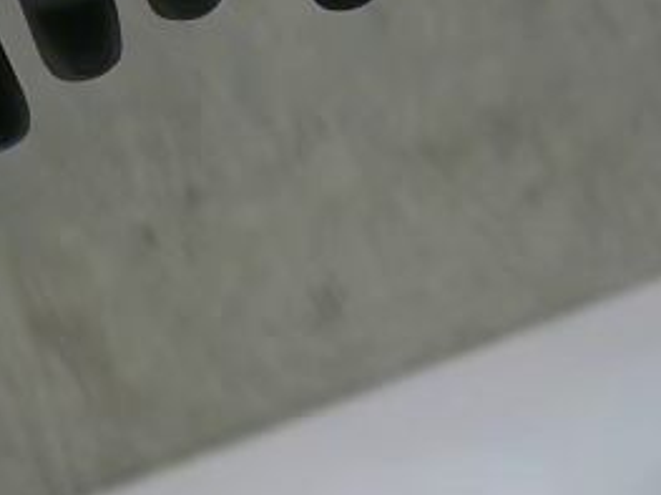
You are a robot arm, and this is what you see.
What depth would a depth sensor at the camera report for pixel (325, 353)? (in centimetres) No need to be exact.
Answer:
Pixel (325, 353) sits about 71 centimeters away.
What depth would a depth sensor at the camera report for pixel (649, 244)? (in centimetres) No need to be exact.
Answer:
Pixel (649, 244) sits about 85 centimeters away.
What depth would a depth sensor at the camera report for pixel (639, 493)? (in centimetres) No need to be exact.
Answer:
Pixel (639, 493) sits about 41 centimeters away.
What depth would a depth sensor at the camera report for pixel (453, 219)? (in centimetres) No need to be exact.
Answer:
Pixel (453, 219) sits about 76 centimeters away.
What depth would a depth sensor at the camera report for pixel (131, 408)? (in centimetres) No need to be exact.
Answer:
Pixel (131, 408) sits about 65 centimeters away.
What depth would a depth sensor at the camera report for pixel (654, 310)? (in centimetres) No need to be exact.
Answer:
Pixel (654, 310) sits about 74 centimeters away.
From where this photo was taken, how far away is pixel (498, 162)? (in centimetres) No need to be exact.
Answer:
78 centimeters.
